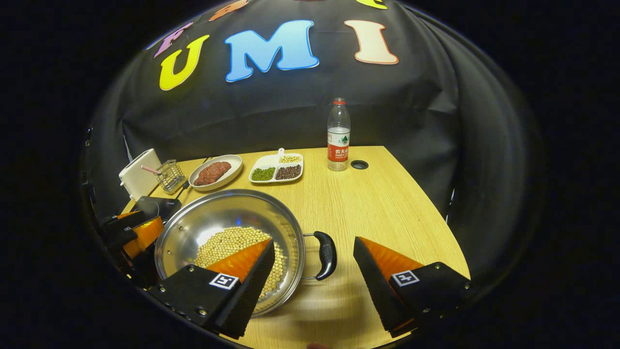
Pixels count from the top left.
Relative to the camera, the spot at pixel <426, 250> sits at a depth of 199 mm.
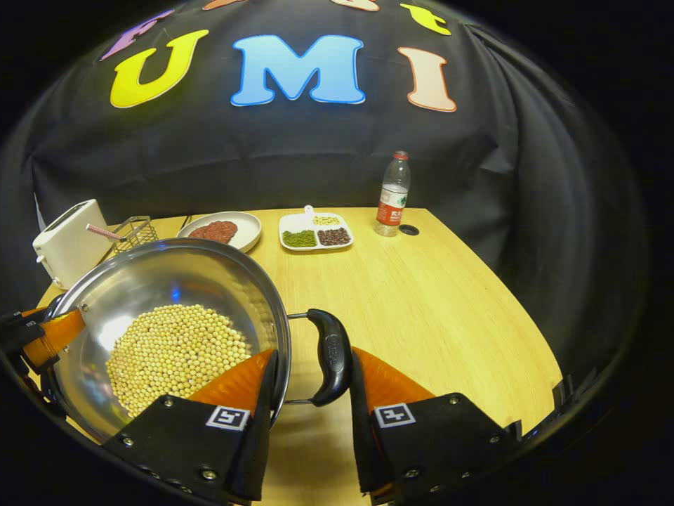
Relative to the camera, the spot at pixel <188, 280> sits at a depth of 213 mm.
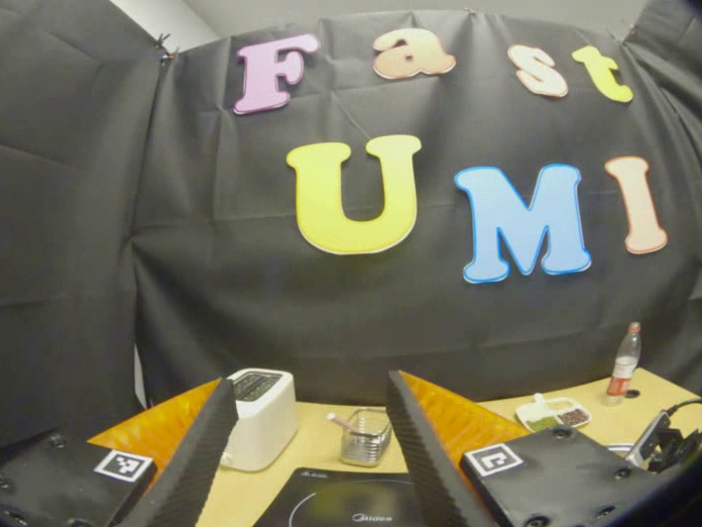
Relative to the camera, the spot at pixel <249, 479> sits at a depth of 461 mm.
